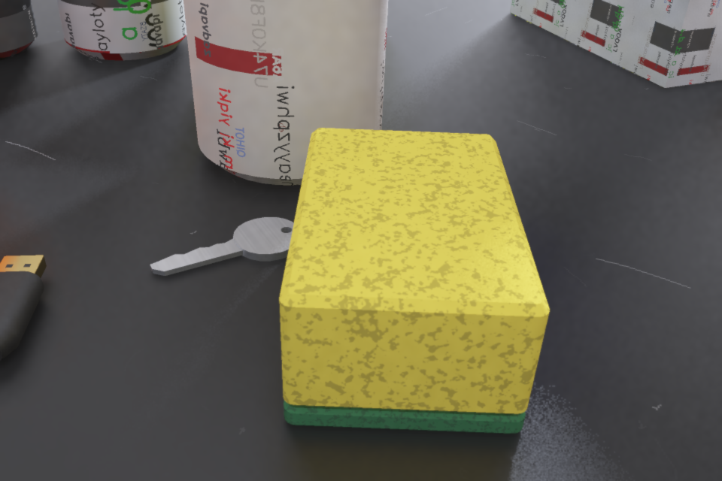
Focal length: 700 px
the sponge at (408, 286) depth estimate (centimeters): 15.8
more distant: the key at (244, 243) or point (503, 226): key at (244, 243)
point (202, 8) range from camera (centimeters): 24.5
